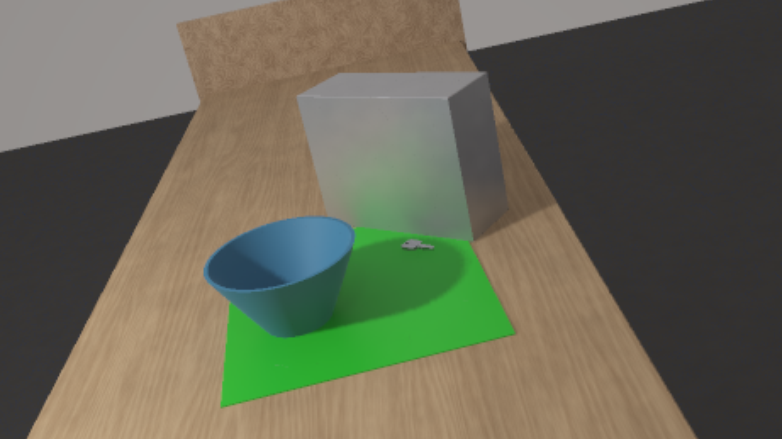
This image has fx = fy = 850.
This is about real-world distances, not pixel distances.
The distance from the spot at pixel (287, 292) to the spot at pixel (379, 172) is 9.5 inches.
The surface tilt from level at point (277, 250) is 63°.
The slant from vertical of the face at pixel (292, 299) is 27°.
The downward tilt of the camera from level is 24°.
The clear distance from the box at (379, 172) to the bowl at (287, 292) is 4.3 inches.
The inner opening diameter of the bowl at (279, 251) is 5.5 inches.
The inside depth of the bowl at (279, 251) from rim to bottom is 2.8 inches.
